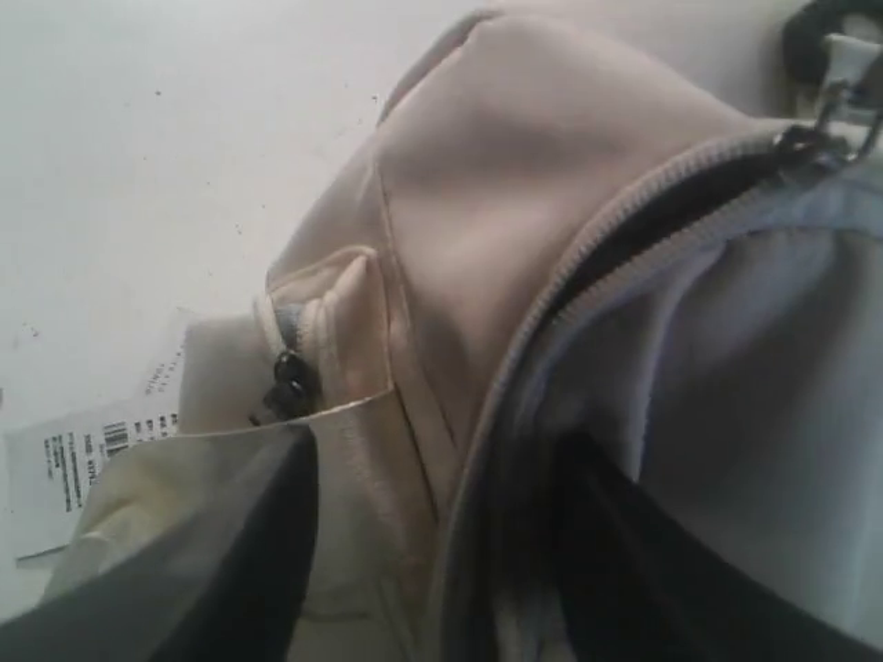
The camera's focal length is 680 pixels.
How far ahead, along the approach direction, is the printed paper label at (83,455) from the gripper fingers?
Estimated 0.129 metres.
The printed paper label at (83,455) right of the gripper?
no
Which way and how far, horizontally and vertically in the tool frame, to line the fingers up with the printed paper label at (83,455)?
It's 0.136 metres to the left and 0.077 metres down.
